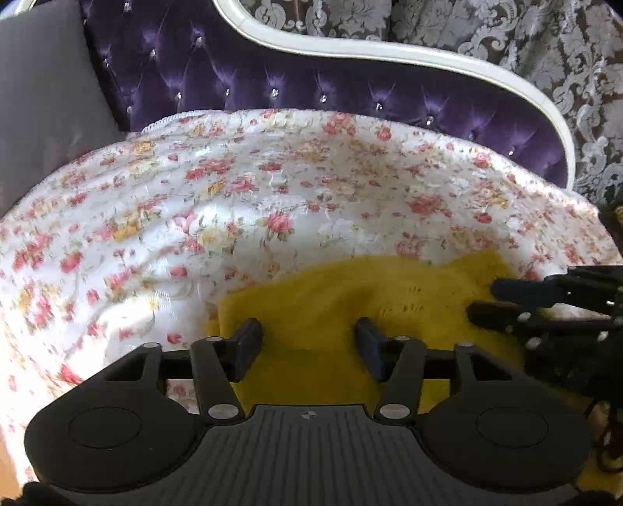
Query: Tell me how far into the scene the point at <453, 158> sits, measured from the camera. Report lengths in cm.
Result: 40.6
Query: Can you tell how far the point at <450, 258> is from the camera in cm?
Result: 22.9
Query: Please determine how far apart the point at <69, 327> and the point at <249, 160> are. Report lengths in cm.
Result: 26.0
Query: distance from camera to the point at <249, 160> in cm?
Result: 32.4
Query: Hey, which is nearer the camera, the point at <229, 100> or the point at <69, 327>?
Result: point at <69, 327>
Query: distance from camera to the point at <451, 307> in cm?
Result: 16.1
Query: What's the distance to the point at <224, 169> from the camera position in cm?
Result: 30.5
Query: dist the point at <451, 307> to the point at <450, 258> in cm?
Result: 8.2
